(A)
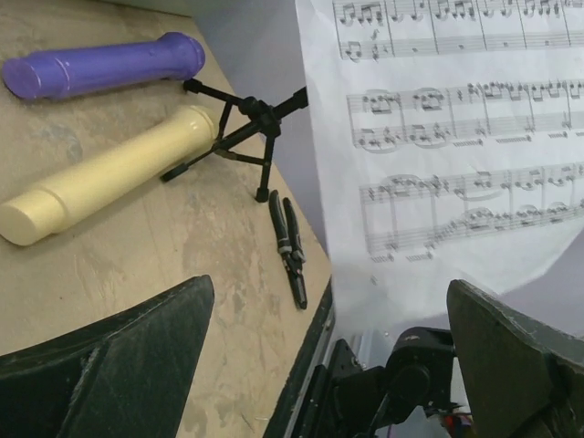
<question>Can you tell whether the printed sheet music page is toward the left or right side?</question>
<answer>Right.</answer>
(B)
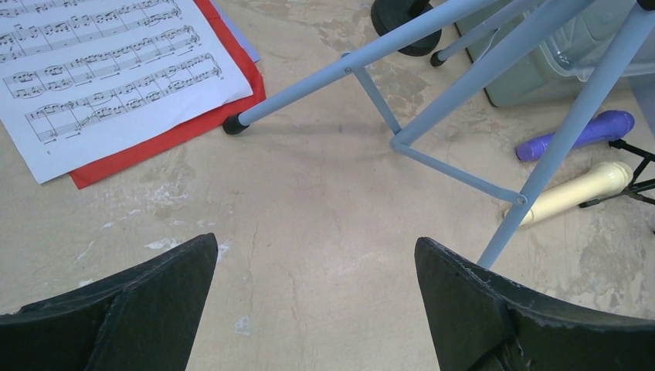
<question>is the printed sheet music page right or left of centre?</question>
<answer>Left.</answer>
